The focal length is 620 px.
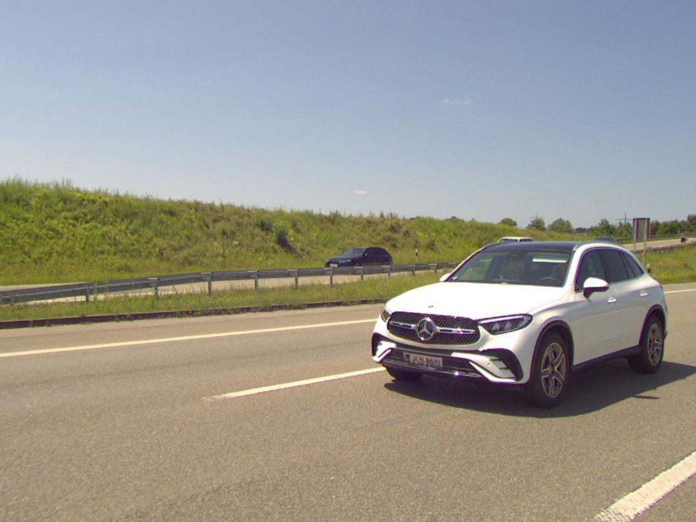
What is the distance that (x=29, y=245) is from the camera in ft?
86.3

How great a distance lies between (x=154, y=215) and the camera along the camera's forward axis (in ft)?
112

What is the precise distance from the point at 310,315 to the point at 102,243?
18475 mm

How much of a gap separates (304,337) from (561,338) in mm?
5284

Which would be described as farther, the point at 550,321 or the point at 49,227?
the point at 49,227

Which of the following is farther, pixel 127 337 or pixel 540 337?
pixel 127 337

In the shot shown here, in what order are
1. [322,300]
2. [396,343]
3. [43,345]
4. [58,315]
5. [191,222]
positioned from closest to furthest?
[396,343], [43,345], [58,315], [322,300], [191,222]

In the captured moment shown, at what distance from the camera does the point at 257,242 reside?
38.3 metres

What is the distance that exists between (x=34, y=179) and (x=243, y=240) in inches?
485

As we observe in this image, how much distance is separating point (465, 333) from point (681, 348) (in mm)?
6002

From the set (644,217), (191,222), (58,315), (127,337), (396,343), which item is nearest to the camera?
(396,343)

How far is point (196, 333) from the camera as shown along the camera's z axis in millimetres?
11073

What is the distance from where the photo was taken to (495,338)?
6367 millimetres

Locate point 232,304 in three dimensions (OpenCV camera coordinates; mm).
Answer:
(-2894, 1043, 15398)

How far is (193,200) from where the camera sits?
38258 millimetres

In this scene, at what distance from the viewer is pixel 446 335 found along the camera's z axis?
21.7 feet

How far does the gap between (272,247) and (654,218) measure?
3350 cm

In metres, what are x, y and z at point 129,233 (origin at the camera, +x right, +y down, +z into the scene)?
(-11.30, -1.34, 30.98)

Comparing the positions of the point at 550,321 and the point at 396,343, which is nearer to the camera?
the point at 550,321

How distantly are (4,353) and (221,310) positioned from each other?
20.8ft

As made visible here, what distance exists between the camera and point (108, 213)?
31.8 m

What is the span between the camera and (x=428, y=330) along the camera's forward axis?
23.0 ft

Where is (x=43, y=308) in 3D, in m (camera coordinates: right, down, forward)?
(-7.14, 1.07, 13.84)
